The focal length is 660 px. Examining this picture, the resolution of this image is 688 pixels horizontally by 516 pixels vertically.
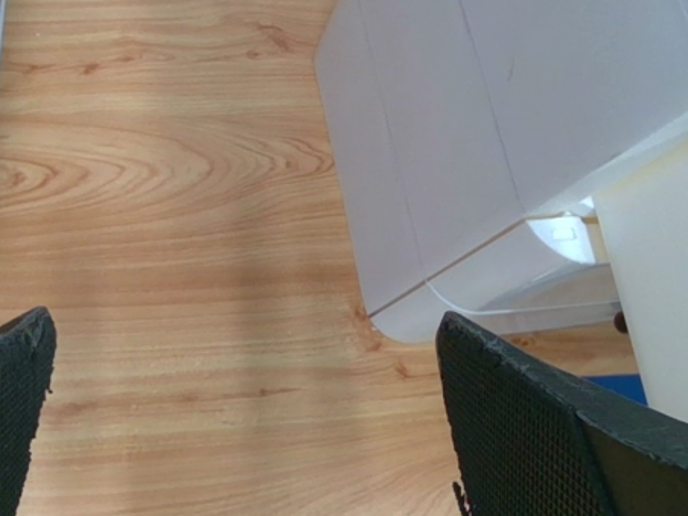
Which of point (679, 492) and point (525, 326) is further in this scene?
point (525, 326)

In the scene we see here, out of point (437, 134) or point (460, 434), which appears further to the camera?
point (437, 134)

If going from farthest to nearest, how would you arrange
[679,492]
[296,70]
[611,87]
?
[296,70]
[611,87]
[679,492]

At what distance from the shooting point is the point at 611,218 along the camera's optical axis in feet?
0.635

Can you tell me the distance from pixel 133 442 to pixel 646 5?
266 millimetres

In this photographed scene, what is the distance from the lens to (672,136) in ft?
0.550

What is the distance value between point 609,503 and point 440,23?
0.678 feet

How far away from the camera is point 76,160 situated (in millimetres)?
337

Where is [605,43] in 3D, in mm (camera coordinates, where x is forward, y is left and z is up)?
(177, -66, 55)

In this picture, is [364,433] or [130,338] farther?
[364,433]

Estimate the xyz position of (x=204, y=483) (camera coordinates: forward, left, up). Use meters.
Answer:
(0.310, 0.067, -0.108)

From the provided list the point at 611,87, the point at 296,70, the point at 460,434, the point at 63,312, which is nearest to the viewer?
the point at 460,434

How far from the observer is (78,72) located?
352 mm

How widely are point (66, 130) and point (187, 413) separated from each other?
0.166m

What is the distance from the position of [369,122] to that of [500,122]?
0.115 m

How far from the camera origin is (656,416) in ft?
0.311

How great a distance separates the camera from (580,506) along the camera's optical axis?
91 millimetres

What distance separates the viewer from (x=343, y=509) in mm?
327

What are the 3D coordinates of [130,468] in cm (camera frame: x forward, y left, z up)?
(30.1, 10.1, -10.0)

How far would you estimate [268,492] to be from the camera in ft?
1.043

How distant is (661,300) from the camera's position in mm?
183

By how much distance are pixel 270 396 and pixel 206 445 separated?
40 mm

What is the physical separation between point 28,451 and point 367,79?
247 millimetres
